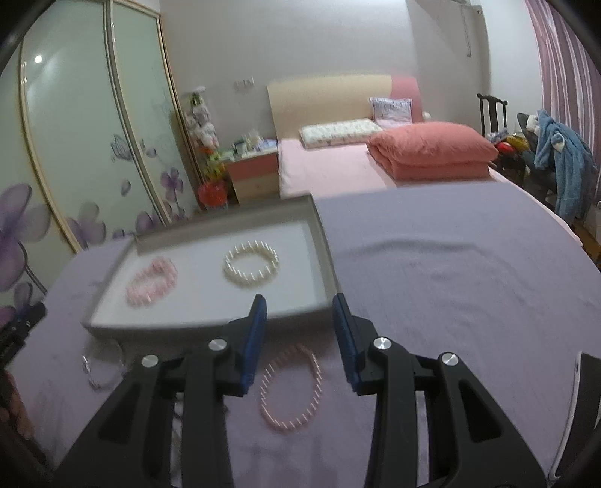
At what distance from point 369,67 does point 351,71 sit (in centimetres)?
19.0

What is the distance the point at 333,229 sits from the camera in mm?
313

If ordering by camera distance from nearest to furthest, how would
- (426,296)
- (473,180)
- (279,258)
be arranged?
1. (426,296)
2. (279,258)
3. (473,180)

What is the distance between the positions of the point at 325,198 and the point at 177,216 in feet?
5.475

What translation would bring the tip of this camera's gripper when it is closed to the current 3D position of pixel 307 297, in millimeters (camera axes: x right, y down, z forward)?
(7, 16, 98)

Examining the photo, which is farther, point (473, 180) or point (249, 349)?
point (473, 180)

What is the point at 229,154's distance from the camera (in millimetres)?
1905

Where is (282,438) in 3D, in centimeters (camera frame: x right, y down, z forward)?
(-1.3, 14.0, 12.2)

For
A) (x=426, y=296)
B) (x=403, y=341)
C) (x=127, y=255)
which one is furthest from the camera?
(x=127, y=255)

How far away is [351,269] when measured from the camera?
0.249m

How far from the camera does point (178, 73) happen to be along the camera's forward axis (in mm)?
1507

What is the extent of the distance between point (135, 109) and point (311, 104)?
1.466m

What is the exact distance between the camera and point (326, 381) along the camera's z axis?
6.16 inches

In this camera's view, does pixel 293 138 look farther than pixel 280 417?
Yes

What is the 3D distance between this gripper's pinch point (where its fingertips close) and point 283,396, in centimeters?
8.5

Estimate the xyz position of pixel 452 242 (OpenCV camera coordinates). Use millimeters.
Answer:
(196, -3, 250)

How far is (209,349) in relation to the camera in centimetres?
7.0

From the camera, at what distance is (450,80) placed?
1.617m

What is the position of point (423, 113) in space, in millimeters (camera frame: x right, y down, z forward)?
(1277, -1360, 1846)

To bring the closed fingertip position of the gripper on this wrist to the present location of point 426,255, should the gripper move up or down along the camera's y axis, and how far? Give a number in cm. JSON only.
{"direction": "up", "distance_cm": 2.4}

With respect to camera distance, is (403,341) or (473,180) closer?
(403,341)

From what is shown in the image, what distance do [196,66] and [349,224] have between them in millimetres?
2269

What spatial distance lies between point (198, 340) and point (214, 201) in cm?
187.5

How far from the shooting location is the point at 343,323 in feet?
0.300

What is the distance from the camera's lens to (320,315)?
17.7 centimetres

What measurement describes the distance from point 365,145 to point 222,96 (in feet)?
4.491

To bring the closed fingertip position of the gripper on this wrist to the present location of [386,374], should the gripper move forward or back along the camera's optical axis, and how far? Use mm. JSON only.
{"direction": "back", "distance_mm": 68}
